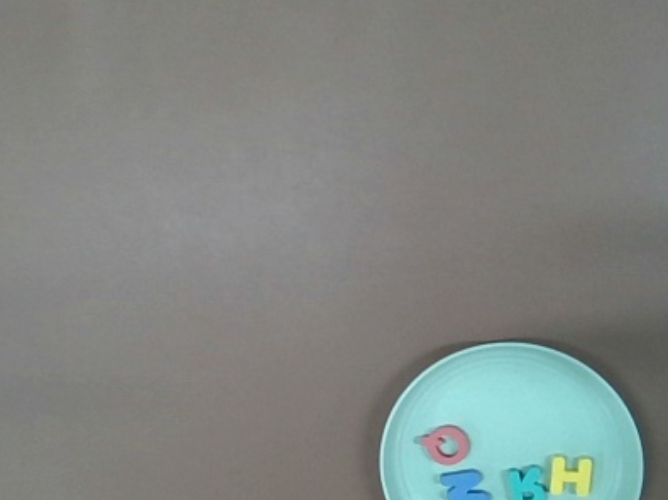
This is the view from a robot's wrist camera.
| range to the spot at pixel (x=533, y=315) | 518 mm. |
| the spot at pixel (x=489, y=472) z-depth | 524 mm. |
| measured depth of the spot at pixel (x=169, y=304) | 565 mm. |
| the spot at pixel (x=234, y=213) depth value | 552 mm. |
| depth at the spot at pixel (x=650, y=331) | 505 mm. |
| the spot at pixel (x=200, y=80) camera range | 551 mm. |
